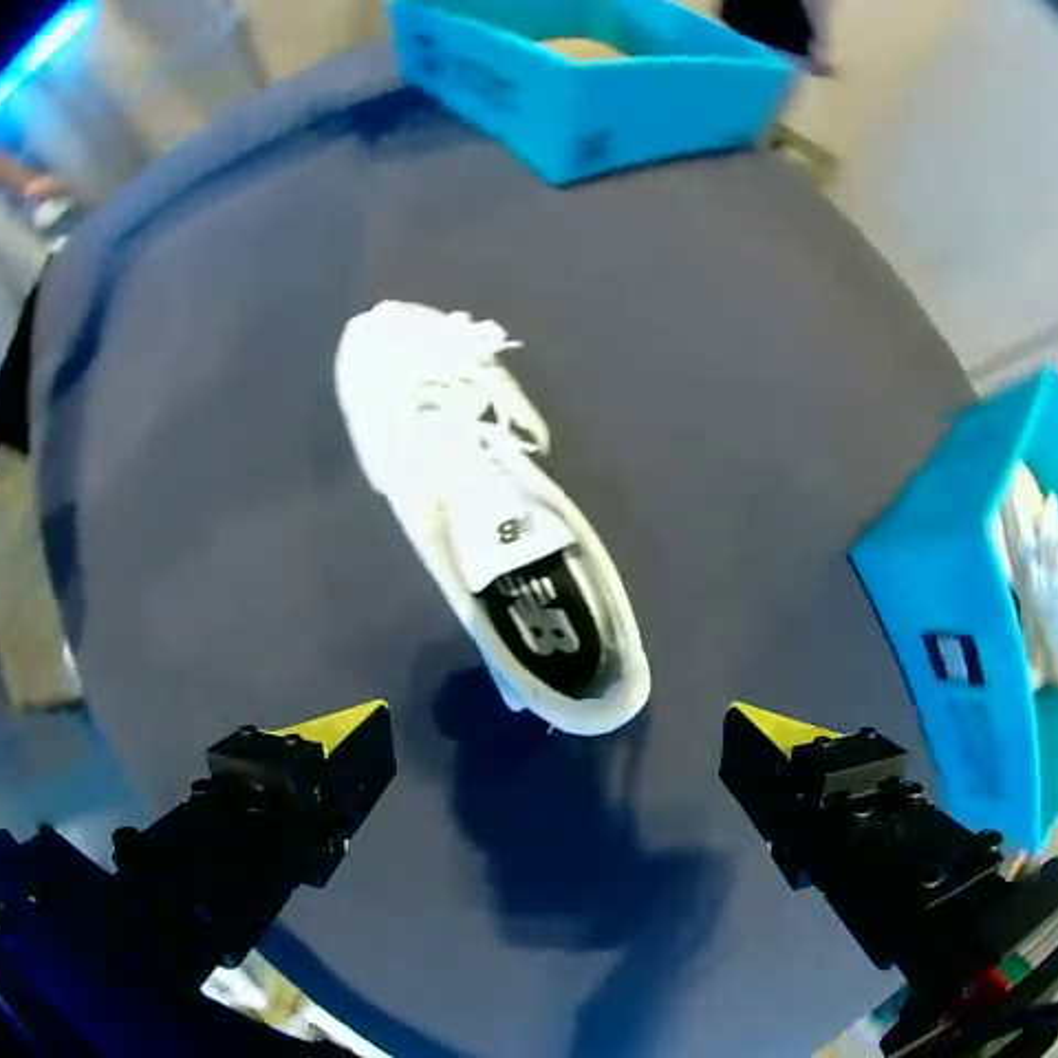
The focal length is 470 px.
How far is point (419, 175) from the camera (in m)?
0.330
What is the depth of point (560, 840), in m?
0.279
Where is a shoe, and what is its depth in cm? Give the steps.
Position in the image: (448, 435)
Edges: (417, 551), (559, 489)
Size in the image = sqrt((559 - 417)^2 + (551 - 489)^2) = 155 px
Actual size: about 7.0 cm
Distance = focal length * actual size / size in the image = 470 * 7.0 / 155 = 21.2 cm
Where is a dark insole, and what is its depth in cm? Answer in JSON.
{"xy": [536, 605], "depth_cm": 26.1}
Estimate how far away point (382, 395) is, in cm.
23.0
